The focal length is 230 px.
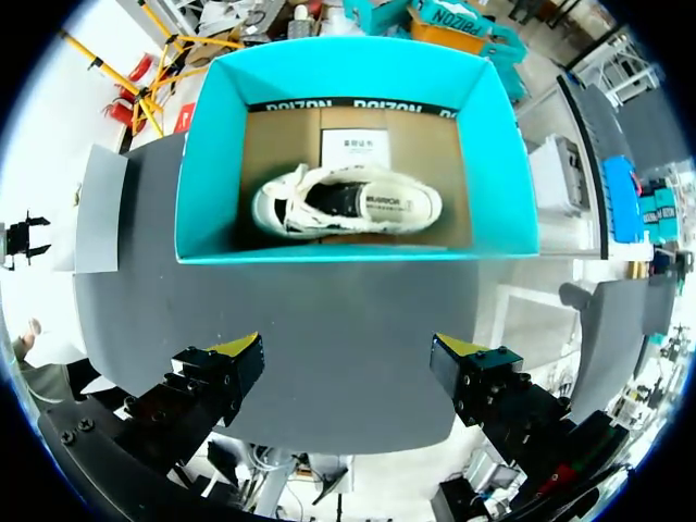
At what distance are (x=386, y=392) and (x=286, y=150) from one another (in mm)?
449

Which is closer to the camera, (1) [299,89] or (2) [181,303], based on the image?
(1) [299,89]

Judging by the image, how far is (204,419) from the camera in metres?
0.050

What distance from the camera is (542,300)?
0.383m

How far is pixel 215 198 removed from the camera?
0.268 metres

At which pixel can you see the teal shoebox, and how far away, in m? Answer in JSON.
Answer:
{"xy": [212, 163], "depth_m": 0.250}

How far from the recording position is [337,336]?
1.152 ft

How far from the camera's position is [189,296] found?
349 millimetres

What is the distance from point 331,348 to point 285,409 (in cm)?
16.5

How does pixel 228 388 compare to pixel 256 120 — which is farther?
pixel 256 120

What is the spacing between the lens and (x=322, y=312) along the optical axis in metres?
0.351

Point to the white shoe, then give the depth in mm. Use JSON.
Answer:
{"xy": [349, 203], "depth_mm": 259}

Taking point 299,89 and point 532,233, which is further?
point 299,89

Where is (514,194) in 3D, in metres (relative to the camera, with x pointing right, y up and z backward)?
(0.208, 0.079, -0.223)

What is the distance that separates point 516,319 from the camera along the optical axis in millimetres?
383

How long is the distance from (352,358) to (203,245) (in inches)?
11.05

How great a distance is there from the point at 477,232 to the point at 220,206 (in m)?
0.390

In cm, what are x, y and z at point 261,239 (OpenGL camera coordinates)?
(-13.5, 2.8, -34.1)

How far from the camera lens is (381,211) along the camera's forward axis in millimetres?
314
